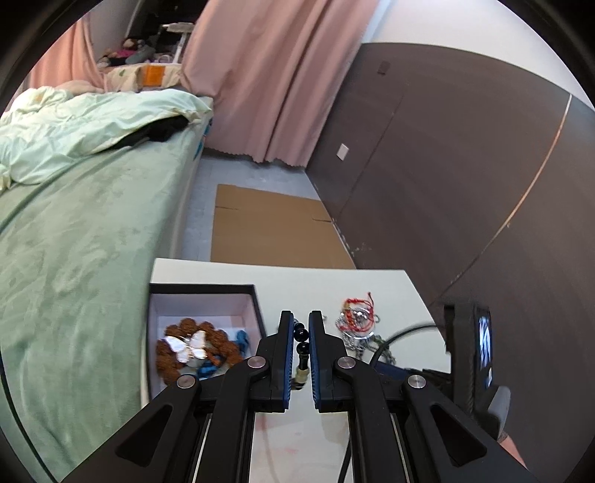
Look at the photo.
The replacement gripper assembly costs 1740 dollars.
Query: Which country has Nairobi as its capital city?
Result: Nairobi is the capital city of Kenya.
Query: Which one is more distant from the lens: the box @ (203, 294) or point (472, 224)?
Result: point (472, 224)
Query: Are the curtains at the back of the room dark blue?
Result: No, they are pink.
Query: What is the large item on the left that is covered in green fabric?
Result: It is a bed.
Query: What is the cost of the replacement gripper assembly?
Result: The replacement gripper assembly costs 1740 dollars.
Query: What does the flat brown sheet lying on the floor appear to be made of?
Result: It appears to be made of cardboard.
